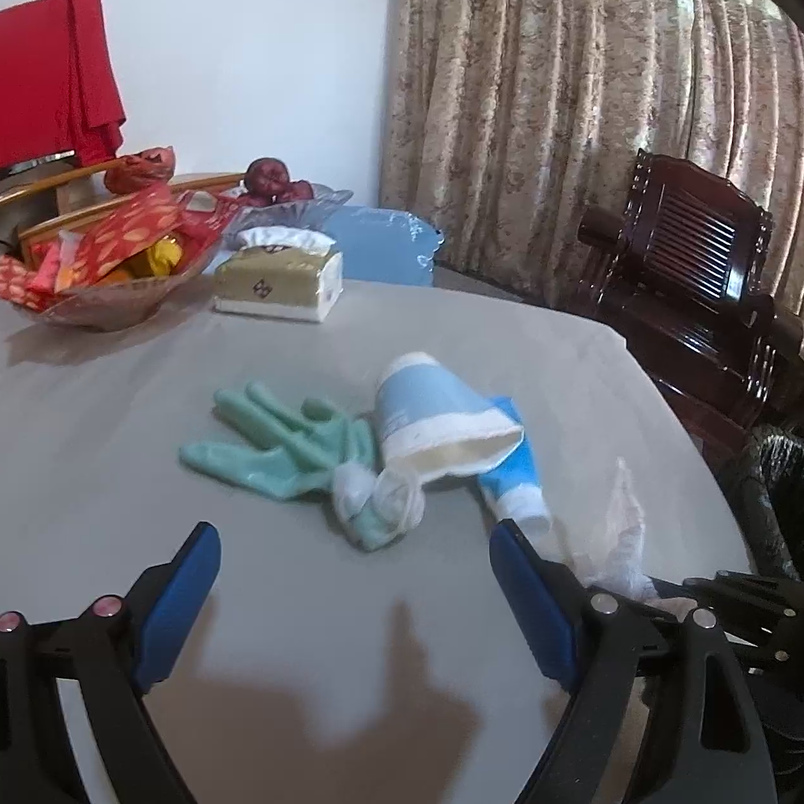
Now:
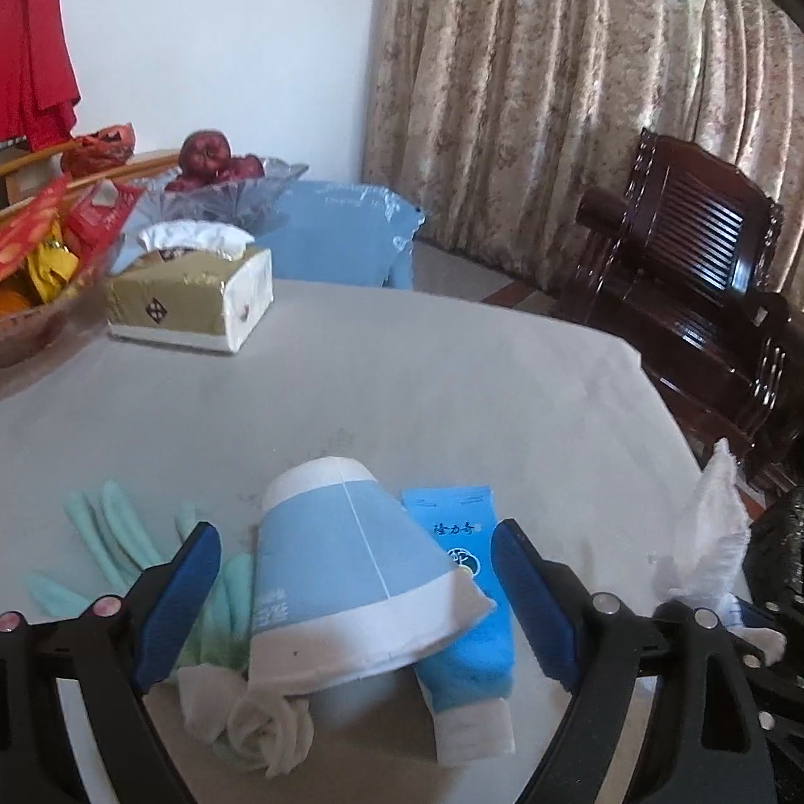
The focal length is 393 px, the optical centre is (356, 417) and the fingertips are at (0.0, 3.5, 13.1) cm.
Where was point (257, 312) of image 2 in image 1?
[334, 297]
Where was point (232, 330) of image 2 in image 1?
[322, 305]
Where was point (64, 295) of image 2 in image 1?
[187, 271]
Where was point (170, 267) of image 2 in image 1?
[274, 257]
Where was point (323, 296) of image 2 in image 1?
[379, 291]
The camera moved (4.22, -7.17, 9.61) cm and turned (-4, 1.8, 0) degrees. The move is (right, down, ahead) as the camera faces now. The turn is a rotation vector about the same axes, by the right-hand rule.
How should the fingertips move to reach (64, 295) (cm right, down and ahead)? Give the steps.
In image 1: (187, 271)
Lens distortion: too large to triangulate
Depth by eye ≈ 22.3 cm
Right of the camera ≈ -21.8 cm
Down from the camera ≈ -9.1 cm
Offset = (right, down, depth) − fingertips = (-21.8, -9.1, 22.3) − (0.0, 3.5, 13.1) = (-21.8, -12.6, 9.2) cm
Between the fingers? no
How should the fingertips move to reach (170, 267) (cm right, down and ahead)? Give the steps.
In image 1: (274, 257)
Lens distortion: too large to triangulate
Depth by eye ≈ 24.4 cm
Right of the camera ≈ -13.3 cm
Down from the camera ≈ -10.7 cm
Offset = (right, down, depth) − fingertips = (-13.3, -10.7, 24.4) − (0.0, 3.5, 13.1) = (-13.3, -14.2, 11.3) cm
Between the fingers? no
